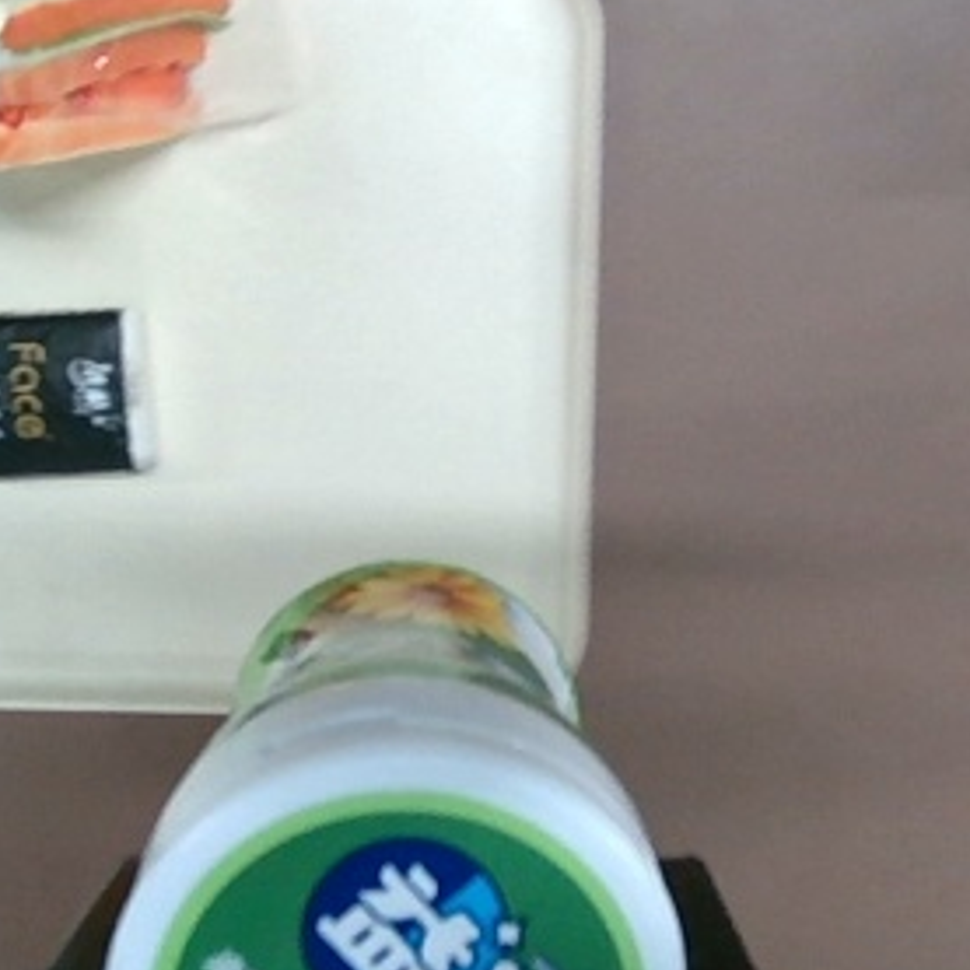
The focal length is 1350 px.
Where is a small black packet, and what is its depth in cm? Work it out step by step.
Position in the image: (22, 390)
Edges: (24, 317), (31, 474)
Apparent span = sqrt((31 - 24)**2 + (474 - 317)**2) = 157 px
Real span ~ 5.1 cm
Depth = focal length * real span / apparent span = 1350 * 5.1 / 157 = 43.9 cm
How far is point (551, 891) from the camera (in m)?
0.123
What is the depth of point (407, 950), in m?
0.122
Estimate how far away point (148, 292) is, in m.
0.458
